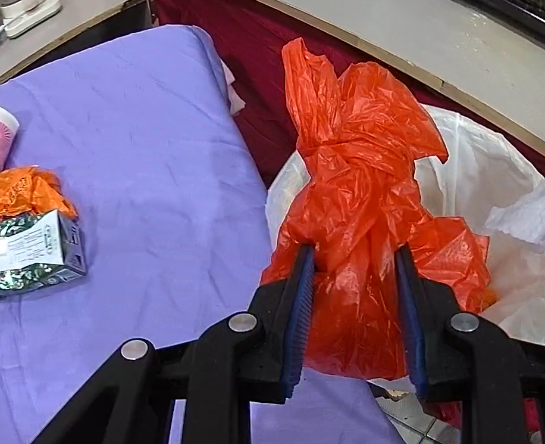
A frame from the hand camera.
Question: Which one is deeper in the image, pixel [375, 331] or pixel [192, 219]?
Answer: pixel [192, 219]

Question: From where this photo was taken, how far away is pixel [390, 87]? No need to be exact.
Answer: 140 millimetres

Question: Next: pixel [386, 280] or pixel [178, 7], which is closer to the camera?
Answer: pixel [386, 280]

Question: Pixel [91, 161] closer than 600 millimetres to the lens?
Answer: yes

